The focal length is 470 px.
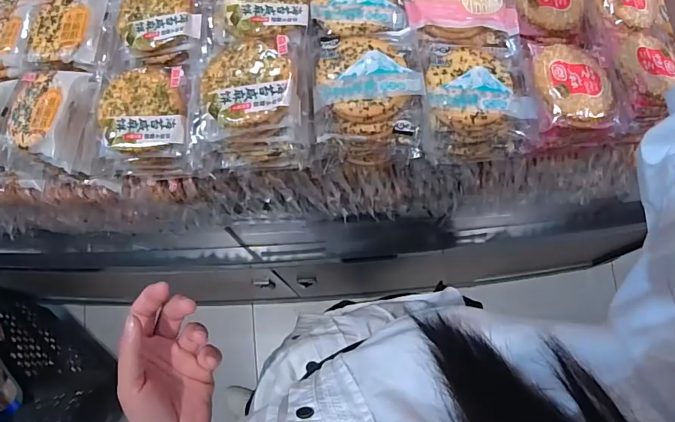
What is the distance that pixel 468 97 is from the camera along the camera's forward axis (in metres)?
0.341

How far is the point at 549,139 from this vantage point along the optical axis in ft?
1.195

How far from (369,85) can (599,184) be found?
345 millimetres

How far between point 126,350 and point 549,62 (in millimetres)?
393

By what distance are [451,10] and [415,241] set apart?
1.640 feet

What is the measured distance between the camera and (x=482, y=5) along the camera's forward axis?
35.3 cm

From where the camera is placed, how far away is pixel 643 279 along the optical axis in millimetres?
223

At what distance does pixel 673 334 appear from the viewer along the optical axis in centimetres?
17.7

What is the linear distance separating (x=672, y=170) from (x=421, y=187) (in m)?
0.281

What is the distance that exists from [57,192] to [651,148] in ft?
1.777

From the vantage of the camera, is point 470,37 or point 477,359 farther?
point 470,37

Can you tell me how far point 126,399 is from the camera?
0.981 ft

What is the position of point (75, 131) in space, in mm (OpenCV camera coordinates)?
(-221, -62, 341)

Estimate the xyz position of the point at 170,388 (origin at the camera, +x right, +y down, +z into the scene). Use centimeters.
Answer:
(-13.4, 14.4, 33.7)

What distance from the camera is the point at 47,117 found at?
1.045 ft

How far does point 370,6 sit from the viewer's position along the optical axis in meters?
0.362

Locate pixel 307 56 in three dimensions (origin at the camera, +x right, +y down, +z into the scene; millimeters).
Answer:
(-25, -123, 355)

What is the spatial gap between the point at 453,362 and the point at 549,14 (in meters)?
0.307

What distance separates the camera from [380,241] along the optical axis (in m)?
0.766
